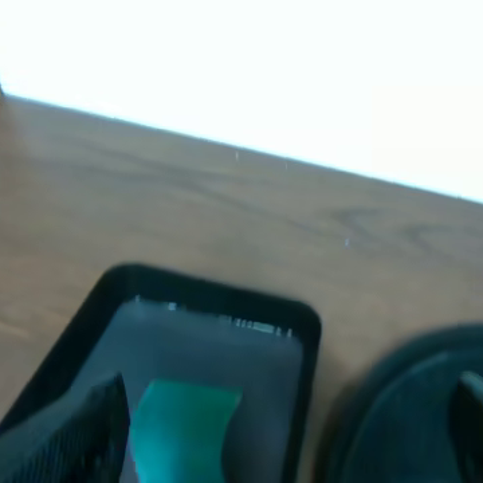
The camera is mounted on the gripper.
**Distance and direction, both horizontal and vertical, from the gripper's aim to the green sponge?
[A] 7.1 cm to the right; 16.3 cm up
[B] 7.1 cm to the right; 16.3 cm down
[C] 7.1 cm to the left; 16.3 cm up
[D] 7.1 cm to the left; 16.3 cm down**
D

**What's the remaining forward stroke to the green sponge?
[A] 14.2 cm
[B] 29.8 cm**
A

